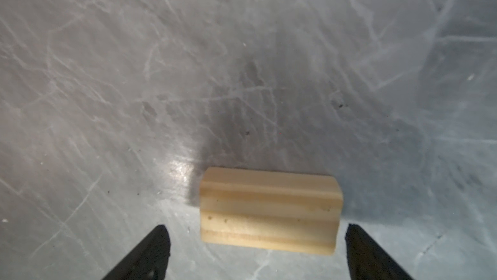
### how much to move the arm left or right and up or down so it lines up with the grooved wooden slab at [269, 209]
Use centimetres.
The offset is 0.6 centimetres right and 1.2 centimetres up.

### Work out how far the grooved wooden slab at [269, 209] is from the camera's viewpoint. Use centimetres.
Roughly 9.2 centimetres.

